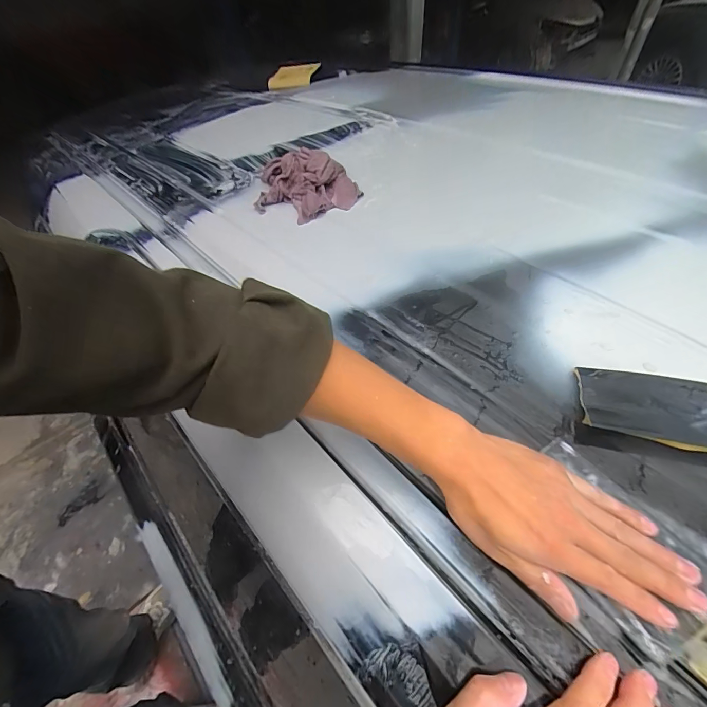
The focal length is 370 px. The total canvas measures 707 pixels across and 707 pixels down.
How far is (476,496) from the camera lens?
0.878ft

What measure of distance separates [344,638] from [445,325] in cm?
31.0

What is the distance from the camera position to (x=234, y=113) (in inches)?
44.16

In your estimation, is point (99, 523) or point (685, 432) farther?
point (99, 523)

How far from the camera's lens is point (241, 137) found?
118.1 cm

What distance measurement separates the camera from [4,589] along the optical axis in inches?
13.50

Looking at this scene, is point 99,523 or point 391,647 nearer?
point 391,647

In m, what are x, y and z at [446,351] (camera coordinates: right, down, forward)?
(0.100, -0.002, 0.397)

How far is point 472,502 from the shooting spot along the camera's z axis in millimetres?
270

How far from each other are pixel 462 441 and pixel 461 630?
13.1 centimetres

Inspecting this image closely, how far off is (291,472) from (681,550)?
1.025 feet

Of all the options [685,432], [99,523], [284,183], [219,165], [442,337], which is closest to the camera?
[685,432]

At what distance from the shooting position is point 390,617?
273 mm

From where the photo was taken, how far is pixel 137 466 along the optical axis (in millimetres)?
910

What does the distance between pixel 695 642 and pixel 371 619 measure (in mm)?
213

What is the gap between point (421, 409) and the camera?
11.11 inches

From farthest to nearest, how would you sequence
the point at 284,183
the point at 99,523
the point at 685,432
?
the point at 99,523
the point at 284,183
the point at 685,432

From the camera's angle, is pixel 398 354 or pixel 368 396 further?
pixel 398 354

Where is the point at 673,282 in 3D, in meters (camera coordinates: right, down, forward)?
(0.355, -0.078, 0.413)

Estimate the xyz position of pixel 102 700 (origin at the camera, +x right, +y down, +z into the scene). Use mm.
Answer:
(-700, 968, 1000)

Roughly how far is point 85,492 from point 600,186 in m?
2.810

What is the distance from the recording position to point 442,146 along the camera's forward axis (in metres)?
0.831

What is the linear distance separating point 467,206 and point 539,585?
93.6cm
